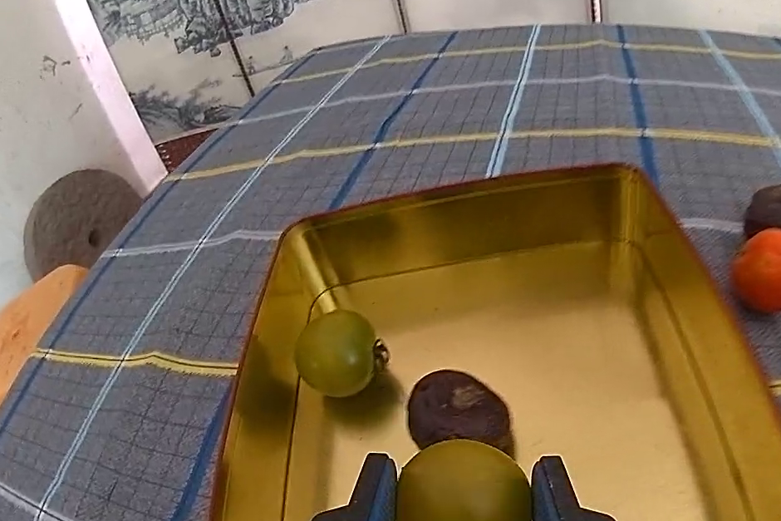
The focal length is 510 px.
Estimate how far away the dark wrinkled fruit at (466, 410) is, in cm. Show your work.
Real size ≈ 3.7 cm
Edges: (406, 406), (509, 414)
Size in pixels = √((509 - 406)² + (414 - 406)²) = 103 px
Distance = focal length · real size / size in pixels = 510 · 3.7 / 103 = 18.3 cm
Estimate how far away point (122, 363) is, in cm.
26.6
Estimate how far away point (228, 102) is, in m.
1.28
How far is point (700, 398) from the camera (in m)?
0.19
